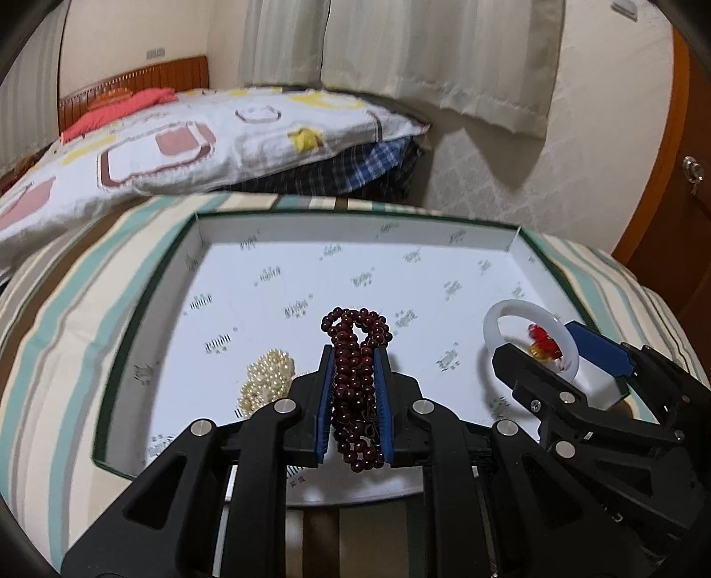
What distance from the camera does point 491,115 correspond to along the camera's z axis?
1.846 ft

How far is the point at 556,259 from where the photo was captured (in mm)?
299

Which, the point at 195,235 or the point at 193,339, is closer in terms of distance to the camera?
the point at 193,339

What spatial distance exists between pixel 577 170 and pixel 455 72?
17.84 inches

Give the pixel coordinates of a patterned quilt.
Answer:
(200,142)

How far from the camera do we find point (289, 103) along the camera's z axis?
0.658m

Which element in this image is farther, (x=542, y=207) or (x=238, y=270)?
(x=542, y=207)

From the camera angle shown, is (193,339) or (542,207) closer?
(193,339)

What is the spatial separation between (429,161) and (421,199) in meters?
0.156

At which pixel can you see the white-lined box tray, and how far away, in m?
(311, 249), 0.237 m

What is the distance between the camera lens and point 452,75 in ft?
1.964

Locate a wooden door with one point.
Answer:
[693,156]

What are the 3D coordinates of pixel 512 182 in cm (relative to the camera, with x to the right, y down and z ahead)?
(47.7, -31.9, 69.1)

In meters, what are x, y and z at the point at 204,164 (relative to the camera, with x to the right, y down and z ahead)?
(-0.284, -0.229, 0.419)

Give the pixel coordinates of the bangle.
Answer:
[525, 311]

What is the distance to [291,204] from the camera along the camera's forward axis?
1.103 ft

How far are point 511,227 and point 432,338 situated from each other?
17.2 cm

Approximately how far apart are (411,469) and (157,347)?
0.169 metres

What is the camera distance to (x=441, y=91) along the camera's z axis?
2.119 ft

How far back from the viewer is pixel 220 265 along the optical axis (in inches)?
8.27

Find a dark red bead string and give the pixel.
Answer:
[356, 378]

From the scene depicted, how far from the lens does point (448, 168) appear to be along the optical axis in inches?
32.56
